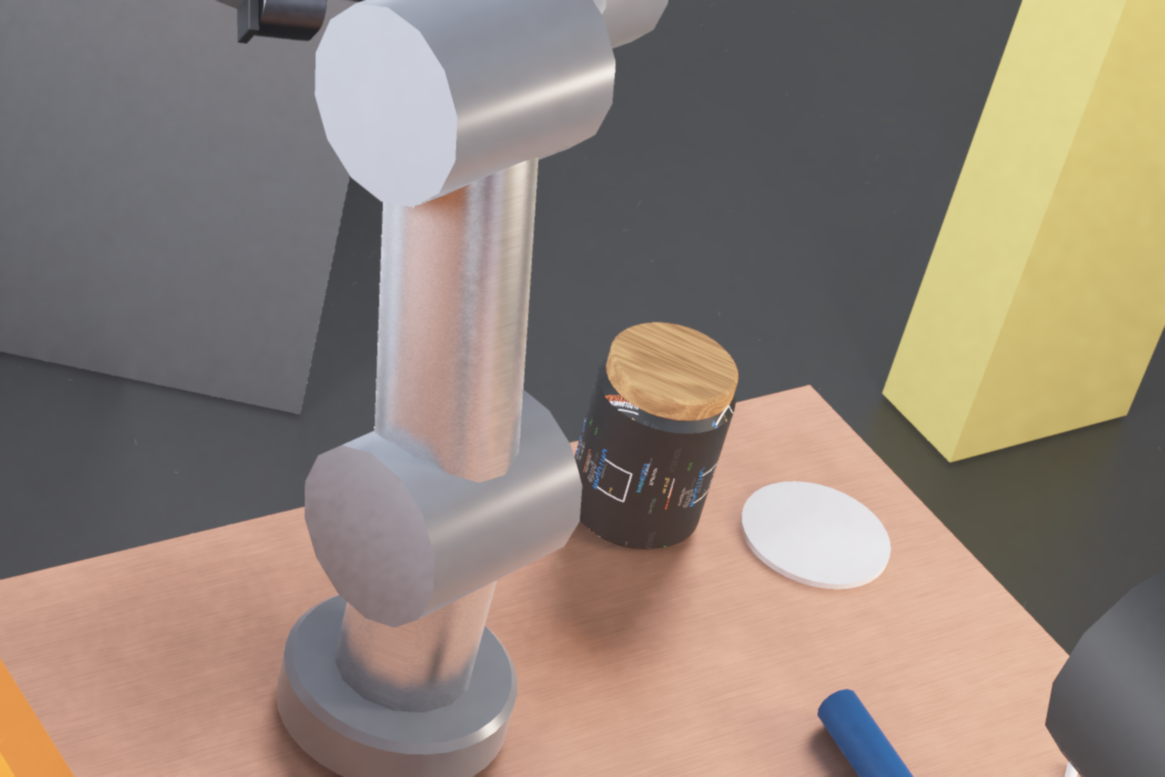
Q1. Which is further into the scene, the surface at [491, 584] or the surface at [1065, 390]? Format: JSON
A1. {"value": "surface at [1065, 390]"}

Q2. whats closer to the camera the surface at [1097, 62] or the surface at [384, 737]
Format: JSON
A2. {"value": "surface at [384, 737]"}

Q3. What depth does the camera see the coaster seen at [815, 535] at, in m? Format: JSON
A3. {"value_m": 1.75}

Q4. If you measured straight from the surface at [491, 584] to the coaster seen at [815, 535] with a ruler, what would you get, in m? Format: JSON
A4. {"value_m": 0.32}

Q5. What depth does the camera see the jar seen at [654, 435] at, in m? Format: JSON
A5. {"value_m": 1.66}

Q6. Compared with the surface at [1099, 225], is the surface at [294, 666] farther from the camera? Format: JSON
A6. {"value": false}

